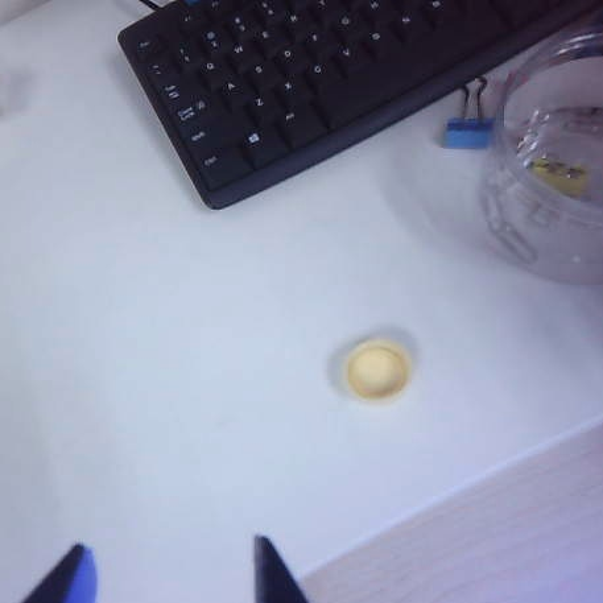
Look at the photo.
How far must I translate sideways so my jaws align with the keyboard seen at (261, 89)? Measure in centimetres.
right: 2.3 cm
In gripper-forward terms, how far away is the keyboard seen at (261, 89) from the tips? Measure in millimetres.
313 mm
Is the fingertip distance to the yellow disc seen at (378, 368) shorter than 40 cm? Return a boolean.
true
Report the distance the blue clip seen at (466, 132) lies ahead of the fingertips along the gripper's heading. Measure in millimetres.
278 mm
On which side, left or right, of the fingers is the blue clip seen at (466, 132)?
right
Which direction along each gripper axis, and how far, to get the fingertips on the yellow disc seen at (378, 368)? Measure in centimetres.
right: 8.1 cm, down: 9.0 cm, forward: 18.9 cm
